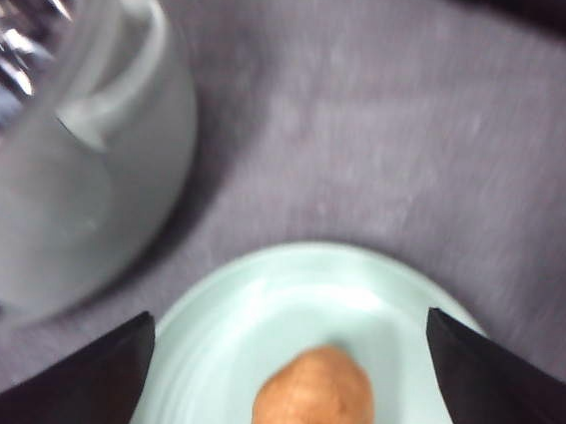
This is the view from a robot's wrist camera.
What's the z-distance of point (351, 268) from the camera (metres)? about 0.246 metres
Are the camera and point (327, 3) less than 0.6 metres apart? yes
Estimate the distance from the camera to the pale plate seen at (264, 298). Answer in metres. about 0.261 metres
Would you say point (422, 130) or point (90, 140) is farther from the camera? point (422, 130)
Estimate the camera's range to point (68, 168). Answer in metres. about 0.209 metres
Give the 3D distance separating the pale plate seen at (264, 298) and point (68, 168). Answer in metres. about 0.123 metres
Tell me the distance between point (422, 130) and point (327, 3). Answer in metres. about 0.141 metres
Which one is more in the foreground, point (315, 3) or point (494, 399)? point (494, 399)
